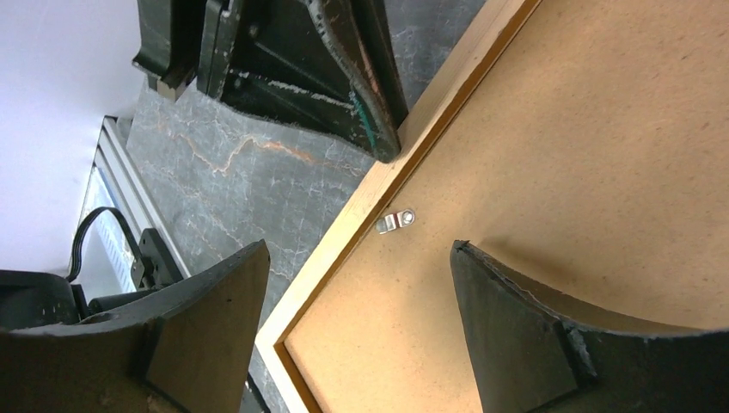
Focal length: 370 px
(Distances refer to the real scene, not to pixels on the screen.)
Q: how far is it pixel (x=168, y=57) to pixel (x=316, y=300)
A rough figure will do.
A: 15cm
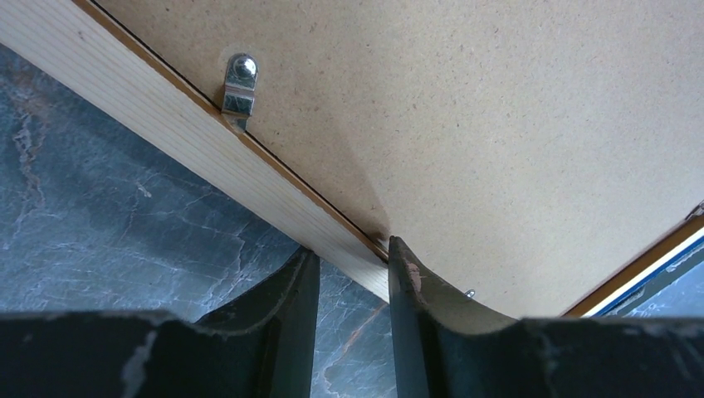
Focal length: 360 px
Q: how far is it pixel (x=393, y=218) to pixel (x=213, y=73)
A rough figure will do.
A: 9cm
